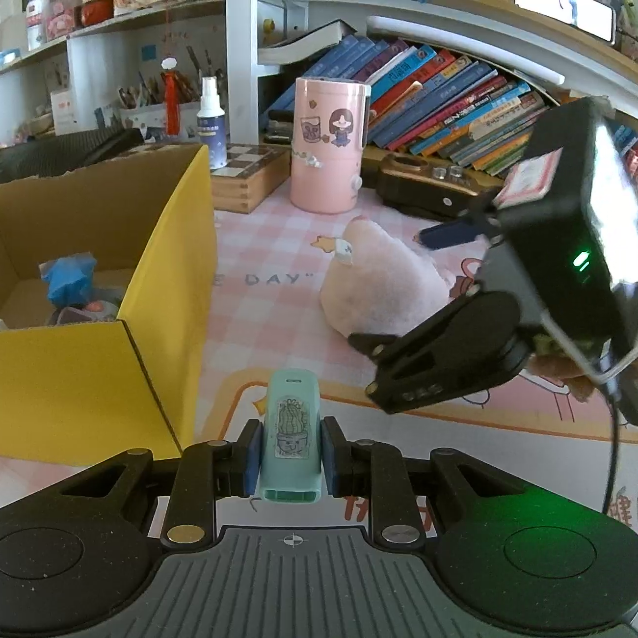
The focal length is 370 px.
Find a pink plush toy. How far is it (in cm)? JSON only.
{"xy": [379, 284], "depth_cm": 22.8}
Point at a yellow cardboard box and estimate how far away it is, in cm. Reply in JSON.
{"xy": [63, 383], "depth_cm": 12.7}
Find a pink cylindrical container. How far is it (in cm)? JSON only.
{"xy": [330, 147], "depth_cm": 36.2}
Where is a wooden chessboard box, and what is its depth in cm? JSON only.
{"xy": [249, 176], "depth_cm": 39.5}
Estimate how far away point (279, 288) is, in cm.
31.5
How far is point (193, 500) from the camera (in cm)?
7.0
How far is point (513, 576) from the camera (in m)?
0.04
